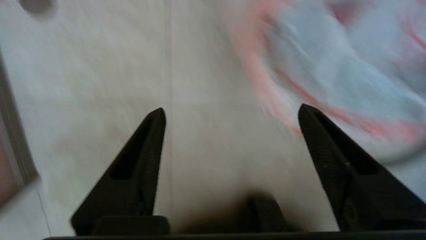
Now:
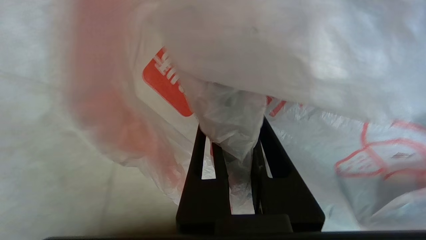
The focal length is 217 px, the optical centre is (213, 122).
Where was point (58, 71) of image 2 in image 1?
[117, 90]
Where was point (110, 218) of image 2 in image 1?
[177, 214]
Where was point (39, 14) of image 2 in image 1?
[98, 50]
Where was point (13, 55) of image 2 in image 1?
[85, 87]
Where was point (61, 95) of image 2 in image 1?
[121, 110]
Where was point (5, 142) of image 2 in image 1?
[88, 157]
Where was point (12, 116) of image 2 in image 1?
[90, 135]
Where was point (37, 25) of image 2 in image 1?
[97, 59]
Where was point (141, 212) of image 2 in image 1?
[203, 204]
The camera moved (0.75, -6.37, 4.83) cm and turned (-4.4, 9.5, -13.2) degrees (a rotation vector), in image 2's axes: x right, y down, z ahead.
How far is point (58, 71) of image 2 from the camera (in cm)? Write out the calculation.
In image 1: (117, 90)
Lens distortion: small
Without the rotation = (117, 90) rotated by (4.4, -9.5, 13.2) degrees = (81, 41)
Parallax in y = 41 - 71 = -30 px
Pixels from centre = 41 - 122 = -81 px
Depth = (focal length × move down - pixels from centre × move ahead) / parallax = (217 × (-6.37) - (-81) × 4.83) / (-30) = (-1382.29 - (-391.23)) / (-30) = -991.06 / (-30) = 33.0 cm
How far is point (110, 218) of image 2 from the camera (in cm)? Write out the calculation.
In image 1: (177, 214)
Lens distortion: small
Without the rotation = (177, 214) rotated by (4.4, -9.5, 13.2) degrees = (121, 184)
Parallax in y = 184 - 218 = -34 px
Pixels from centre = 184 - 122 = 62 px
Depth = (focal length × move down - pixels from centre × move ahead) / parallax = (217 × (-6.37) - 62 × 4.83) / (-34) = (-1382.29 - 299.46) / (-34) = -1681.75 / (-34) = 49.5 cm
